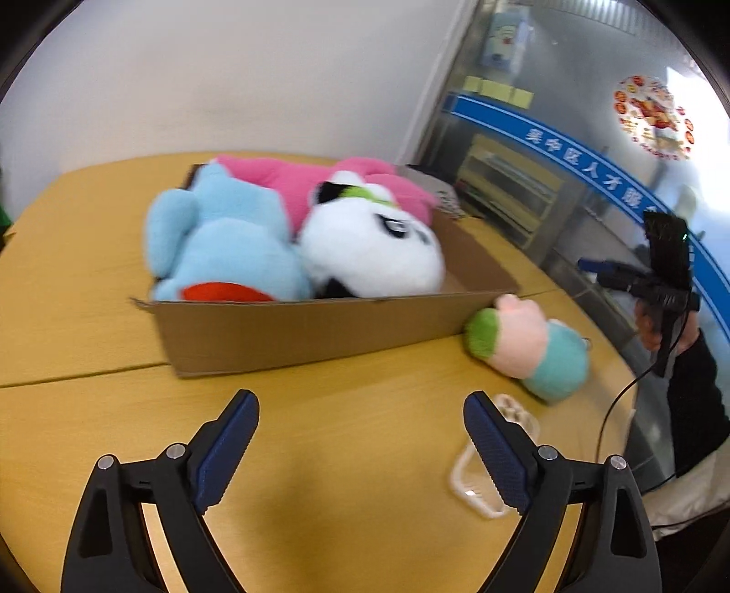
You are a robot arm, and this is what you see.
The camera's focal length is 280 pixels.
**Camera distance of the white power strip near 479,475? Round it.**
Roughly 9 inches.

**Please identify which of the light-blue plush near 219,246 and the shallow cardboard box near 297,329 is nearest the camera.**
The light-blue plush is closest.

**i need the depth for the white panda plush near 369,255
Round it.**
9 inches or so.

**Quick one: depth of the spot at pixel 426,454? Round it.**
Roughly 9 inches from the viewpoint.

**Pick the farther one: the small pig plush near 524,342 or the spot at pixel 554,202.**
The farther one is the spot at pixel 554,202.

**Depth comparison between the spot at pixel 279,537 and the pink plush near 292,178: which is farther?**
the pink plush near 292,178

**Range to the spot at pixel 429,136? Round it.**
Estimated at 40 inches.

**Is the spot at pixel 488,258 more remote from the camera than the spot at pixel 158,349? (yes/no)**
Yes

